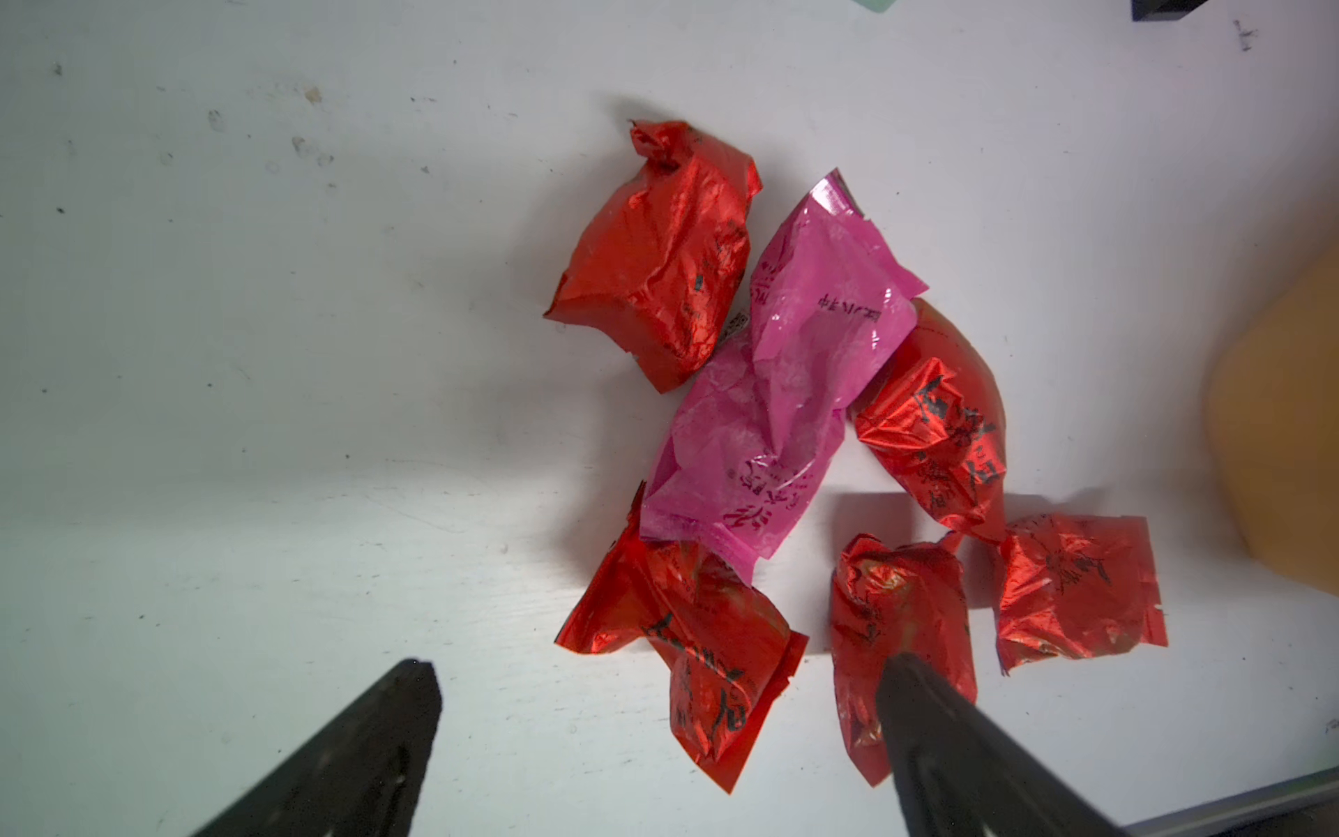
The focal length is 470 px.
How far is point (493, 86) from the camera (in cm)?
15.5
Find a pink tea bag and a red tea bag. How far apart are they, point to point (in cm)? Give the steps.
Pink tea bag: at (760, 425), depth ≈ 15.0 cm
Red tea bag: at (667, 594), depth ≈ 14.5 cm
Gap in the image plane ≈ 5.7 cm
Depth gap = 15.0 - 14.5 = 0.5 cm
Total distance = √(gap in the image plane² + depth gap²) = √(5.7² + 0.5²) = 5.7 cm
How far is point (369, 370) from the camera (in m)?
0.153
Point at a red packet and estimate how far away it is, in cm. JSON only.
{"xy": [648, 286], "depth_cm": 14.2}
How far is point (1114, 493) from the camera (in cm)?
23.8
